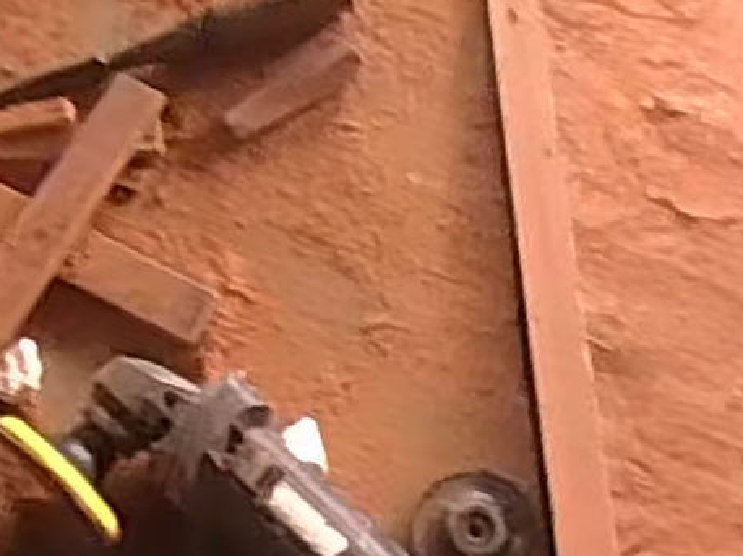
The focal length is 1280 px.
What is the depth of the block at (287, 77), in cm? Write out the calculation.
Edges: (226, 134), (361, 41)
True span ≈ 11.1 cm
Apparent span = √((361 - 226)² + (134 - 41)²) = 164 px
Distance from the camera = focal length × true span / apparent span = 1280 × 11.1 / 164 = 86.6 cm
